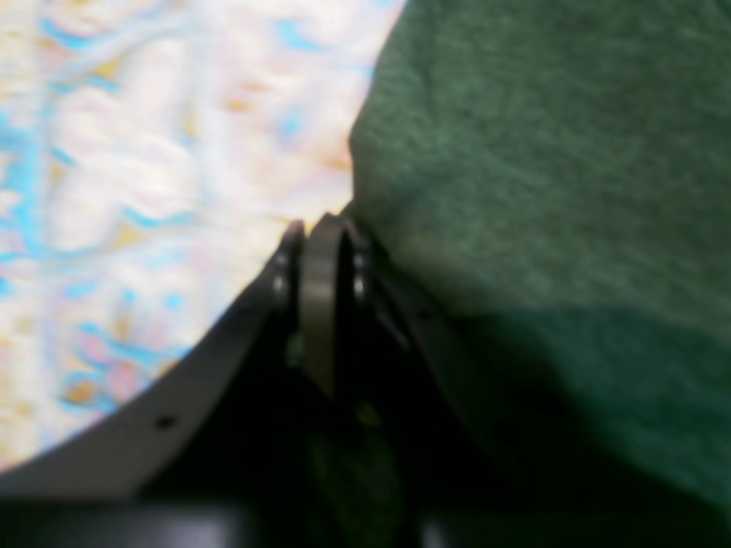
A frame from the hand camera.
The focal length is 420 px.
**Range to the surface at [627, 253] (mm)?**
I'd estimate 98 millimeters.

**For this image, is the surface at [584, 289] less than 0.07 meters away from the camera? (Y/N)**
N

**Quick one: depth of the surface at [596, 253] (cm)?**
9.9 centimeters or so.

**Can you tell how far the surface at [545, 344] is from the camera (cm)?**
10.2 centimeters from the camera.

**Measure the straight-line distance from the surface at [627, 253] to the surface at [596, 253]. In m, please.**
They're about 0.006 meters apart.

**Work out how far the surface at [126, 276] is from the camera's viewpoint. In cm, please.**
13.4 centimeters, roughly.

